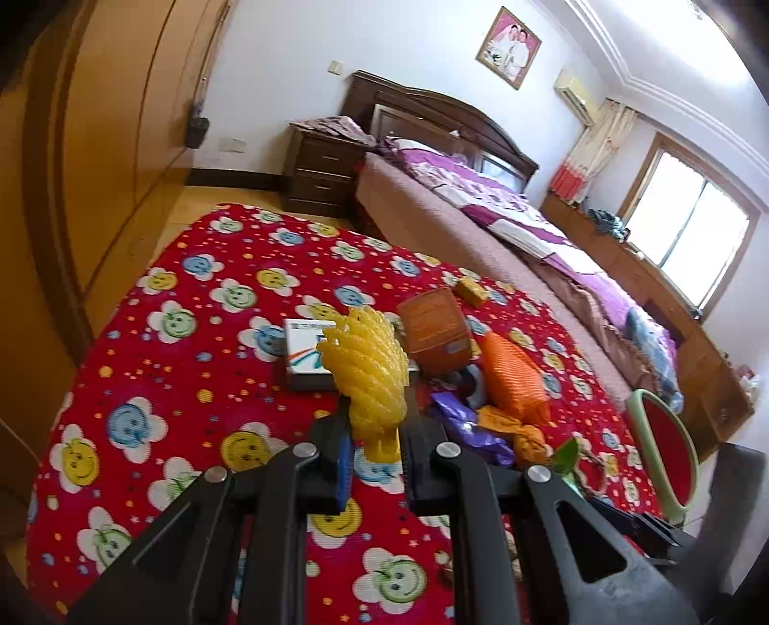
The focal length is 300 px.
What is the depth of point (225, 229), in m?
0.29
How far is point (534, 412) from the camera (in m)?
0.20
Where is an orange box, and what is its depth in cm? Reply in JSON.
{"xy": [436, 331], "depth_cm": 20.5}
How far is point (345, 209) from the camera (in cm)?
179.1
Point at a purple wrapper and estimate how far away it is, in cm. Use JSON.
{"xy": [460, 419], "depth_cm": 18.5}
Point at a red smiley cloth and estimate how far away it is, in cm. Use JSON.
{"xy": [180, 389], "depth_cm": 14.5}
